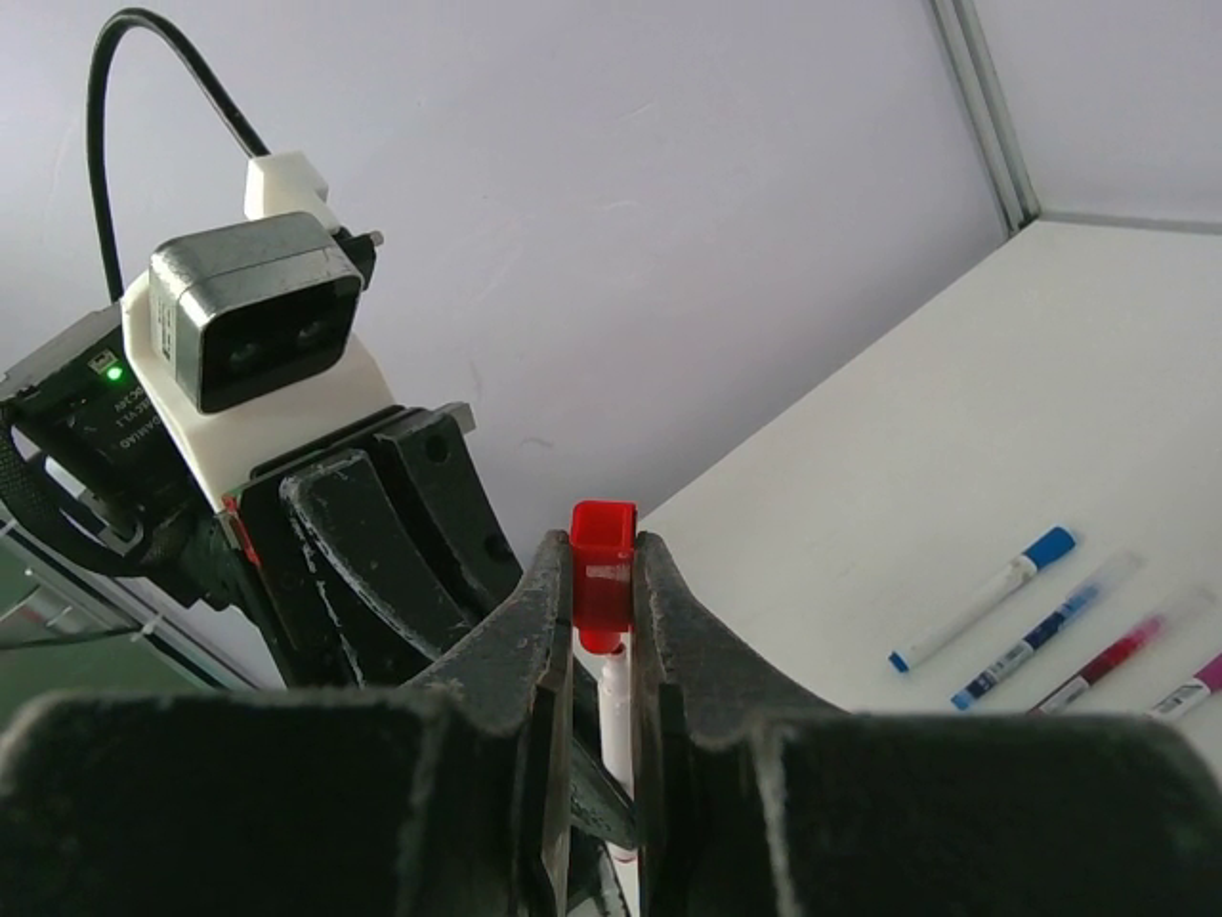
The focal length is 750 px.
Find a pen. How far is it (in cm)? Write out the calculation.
Position in the image: (1054, 543)
Endpoints: (894, 666), (1069, 533)
Size in the image = √((1069 − 894)² + (666 − 533)²) = 220 px
Physical size ≈ 14.5 cm
Distance = focal length × physical size / size in the image = 750 × 14.5 / 220 = 49.4 cm
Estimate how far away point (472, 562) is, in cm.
20.5
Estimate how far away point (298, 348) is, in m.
0.191
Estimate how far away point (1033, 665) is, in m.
0.444
